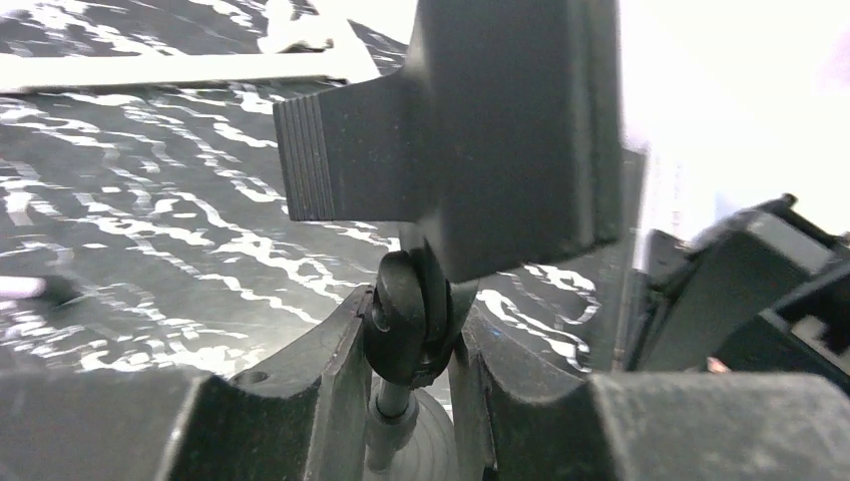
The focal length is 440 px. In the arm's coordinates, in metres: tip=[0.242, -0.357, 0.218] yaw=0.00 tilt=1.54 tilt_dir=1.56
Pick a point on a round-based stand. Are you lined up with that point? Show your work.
Round-based stand: pixel (426, 458)
Going straight down, the gripper lands at: (351, 439)
Offset right in the image ~ 0.052 m
Offset up in the image ~ -0.012 m
Image right, in the arm's axes = (cos(yaw), sin(yaw)) = (cos(0.00), sin(0.00)) = (1.000, 0.000)
Image up, in the arm's axes = (-sin(yaw), cos(yaw)) = (0.000, 1.000)
Move = offset right * image right + offset up * image up = 0.052 * (1.000, 0.000) + (-0.012) * (0.000, 1.000) = (0.052, -0.012) m
Goal = tip + move = (0.242, -0.357) + (0.052, -0.012) = (0.294, -0.369) m
Length of the move = sqrt(0.052**2 + (-0.012)**2) = 0.053 m
Lined up (within 0.02 m)? 0.053 >= 0.02, so no
